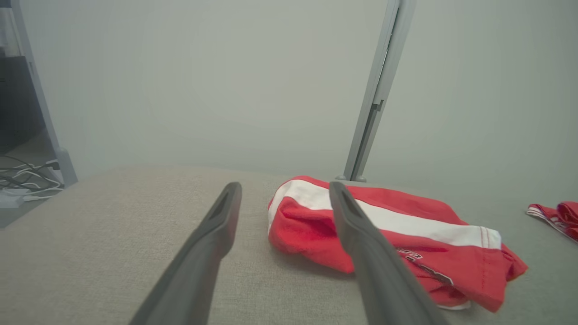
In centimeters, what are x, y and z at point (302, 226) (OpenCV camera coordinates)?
(1.4, 5.5, 22.6)

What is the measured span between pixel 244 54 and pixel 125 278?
56.9 cm

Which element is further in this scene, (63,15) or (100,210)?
(63,15)

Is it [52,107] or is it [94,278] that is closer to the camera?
[94,278]

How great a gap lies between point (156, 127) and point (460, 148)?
3.207 ft

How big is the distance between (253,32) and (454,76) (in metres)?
0.58

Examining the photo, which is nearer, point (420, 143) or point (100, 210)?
point (100, 210)

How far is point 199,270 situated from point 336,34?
2.171 ft

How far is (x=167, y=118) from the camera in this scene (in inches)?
25.98

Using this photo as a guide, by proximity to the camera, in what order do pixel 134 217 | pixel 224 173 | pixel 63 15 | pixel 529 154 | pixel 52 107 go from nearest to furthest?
pixel 134 217 < pixel 224 173 < pixel 63 15 < pixel 52 107 < pixel 529 154

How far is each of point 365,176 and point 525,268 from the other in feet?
1.86

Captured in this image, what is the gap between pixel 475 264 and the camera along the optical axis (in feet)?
0.67

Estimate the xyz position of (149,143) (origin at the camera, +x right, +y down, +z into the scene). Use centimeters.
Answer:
(-44.4, -9.1, 69.6)

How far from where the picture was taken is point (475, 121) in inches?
26.83

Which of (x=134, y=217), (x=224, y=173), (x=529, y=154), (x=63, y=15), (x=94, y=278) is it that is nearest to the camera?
(x=94, y=278)

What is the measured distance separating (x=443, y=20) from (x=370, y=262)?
0.77 metres

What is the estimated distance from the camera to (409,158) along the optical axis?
74.6cm

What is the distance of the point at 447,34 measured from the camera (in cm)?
58.0

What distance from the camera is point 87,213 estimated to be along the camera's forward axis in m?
0.28

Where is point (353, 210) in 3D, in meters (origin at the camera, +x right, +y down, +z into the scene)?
(0.025, 0.014, 0.084)

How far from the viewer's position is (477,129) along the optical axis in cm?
69.3

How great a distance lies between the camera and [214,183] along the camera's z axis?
380mm

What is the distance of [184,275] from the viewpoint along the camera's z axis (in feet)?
0.20
